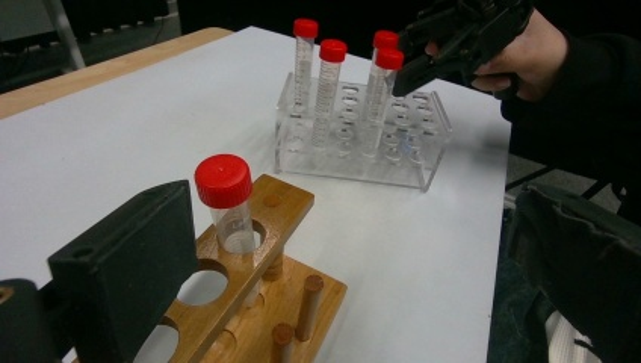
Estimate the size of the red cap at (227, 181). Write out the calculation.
Physical size ~ 2.0 cm
Edge pixels: (195, 181), (251, 181)
Size in pixels = 251 - 195 = 56 px
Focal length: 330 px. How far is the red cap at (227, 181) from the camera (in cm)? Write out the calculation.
Depth = focal length * physical size / size in pixels = 330 * 2.0 / 56 = 11.8 cm
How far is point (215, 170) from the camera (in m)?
0.124
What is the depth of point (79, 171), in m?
0.303
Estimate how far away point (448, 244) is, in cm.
28.2
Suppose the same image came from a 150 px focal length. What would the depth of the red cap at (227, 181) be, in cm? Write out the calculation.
Depth = focal length * physical size / size in pixels = 150 * 2.0 / 56 = 5.4 cm
